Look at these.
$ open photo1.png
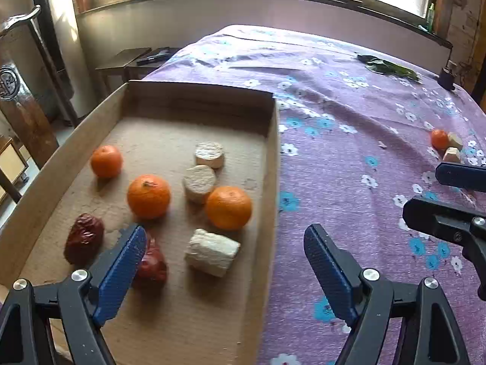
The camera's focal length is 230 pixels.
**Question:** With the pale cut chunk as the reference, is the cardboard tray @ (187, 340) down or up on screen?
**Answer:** Down

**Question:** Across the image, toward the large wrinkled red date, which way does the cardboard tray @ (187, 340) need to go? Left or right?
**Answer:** Left

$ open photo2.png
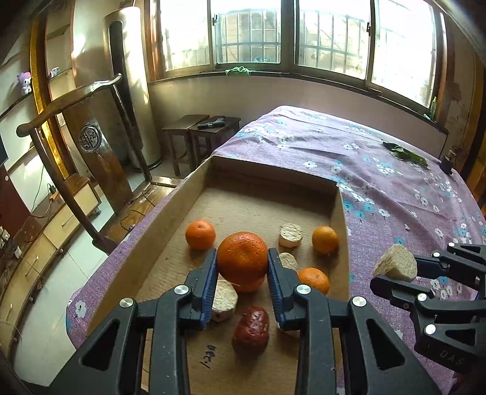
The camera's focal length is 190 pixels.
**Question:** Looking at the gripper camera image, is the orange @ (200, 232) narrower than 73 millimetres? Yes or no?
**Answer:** Yes

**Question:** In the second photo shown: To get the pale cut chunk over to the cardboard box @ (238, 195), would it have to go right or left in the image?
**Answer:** Left

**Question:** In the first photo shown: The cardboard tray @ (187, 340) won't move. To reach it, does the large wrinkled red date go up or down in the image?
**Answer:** Down

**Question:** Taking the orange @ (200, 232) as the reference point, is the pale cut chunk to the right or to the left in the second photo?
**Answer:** Right

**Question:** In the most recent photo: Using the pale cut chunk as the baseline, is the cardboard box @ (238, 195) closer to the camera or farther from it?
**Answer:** Farther

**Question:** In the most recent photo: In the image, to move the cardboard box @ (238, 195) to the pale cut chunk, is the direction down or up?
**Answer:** Down

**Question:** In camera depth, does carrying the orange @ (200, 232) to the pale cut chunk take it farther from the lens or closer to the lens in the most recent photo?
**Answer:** Closer

